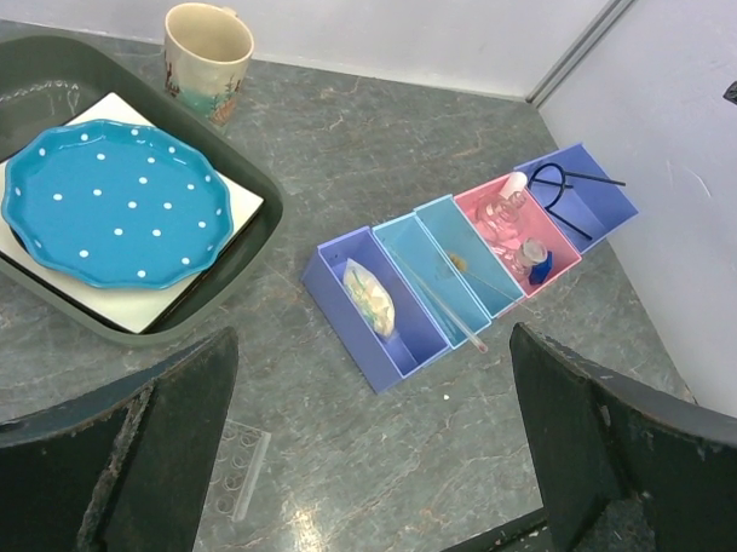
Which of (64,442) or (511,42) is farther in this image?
(511,42)

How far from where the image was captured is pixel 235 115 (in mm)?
653

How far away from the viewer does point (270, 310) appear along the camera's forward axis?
0.537m

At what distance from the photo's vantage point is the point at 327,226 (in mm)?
625

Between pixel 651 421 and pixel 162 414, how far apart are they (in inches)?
3.54

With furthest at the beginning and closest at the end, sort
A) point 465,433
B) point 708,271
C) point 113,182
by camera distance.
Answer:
point 708,271, point 465,433, point 113,182

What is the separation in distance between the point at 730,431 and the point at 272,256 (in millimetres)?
535

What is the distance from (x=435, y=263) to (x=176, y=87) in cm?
36.3

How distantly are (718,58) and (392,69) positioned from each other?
1.710 feet

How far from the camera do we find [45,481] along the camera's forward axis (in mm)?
64

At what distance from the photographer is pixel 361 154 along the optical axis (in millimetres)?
715

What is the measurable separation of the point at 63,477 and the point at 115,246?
43.0 centimetres

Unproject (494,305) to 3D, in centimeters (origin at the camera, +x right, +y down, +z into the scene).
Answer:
(16.6, 3.9, 62.3)

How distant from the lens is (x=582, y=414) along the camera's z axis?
9.6cm

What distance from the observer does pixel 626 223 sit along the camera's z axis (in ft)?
2.621

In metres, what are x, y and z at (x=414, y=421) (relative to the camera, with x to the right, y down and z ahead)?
(0.053, 0.167, 0.542)

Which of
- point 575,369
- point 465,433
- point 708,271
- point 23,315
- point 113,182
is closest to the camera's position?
point 575,369

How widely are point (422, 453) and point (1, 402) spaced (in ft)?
1.314

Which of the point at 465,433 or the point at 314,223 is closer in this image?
the point at 465,433

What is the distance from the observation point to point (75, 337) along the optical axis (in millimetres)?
447

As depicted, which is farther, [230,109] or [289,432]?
[230,109]

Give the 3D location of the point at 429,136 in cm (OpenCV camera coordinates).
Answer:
(10.3, -23.7, 80.1)

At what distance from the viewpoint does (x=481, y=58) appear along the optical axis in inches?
34.74
